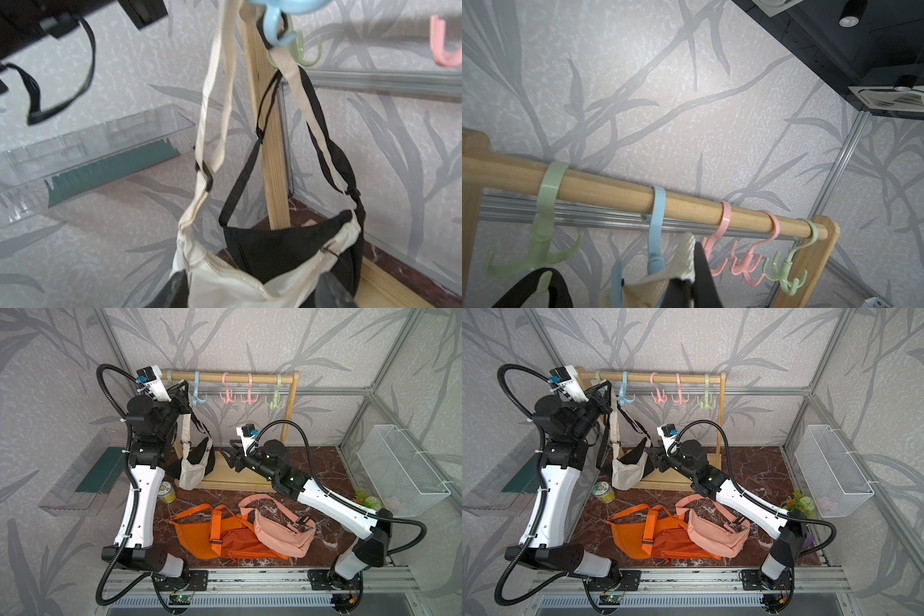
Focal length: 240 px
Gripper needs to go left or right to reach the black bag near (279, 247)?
Right

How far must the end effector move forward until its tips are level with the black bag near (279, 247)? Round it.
About 12 inches

